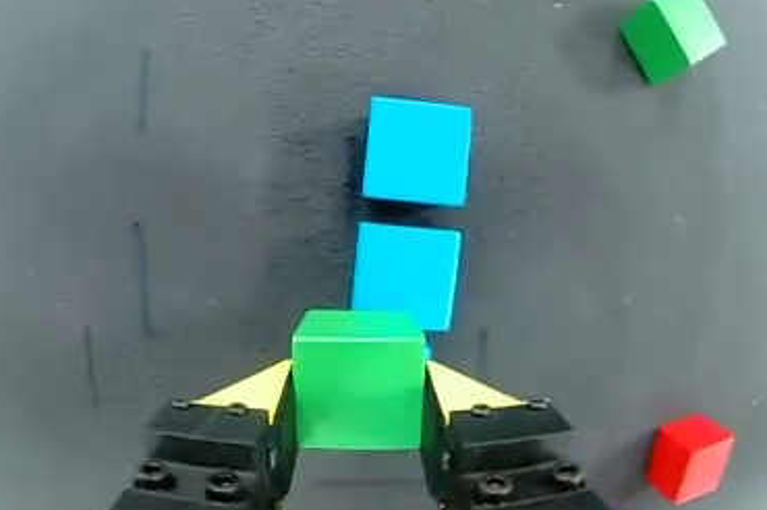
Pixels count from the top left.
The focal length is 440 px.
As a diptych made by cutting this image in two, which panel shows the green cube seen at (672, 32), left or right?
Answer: right
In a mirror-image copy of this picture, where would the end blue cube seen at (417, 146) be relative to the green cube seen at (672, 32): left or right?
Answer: right
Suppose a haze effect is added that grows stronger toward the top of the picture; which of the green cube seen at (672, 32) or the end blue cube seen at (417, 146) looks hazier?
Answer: the green cube
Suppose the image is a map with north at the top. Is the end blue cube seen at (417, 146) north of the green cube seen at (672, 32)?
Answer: no
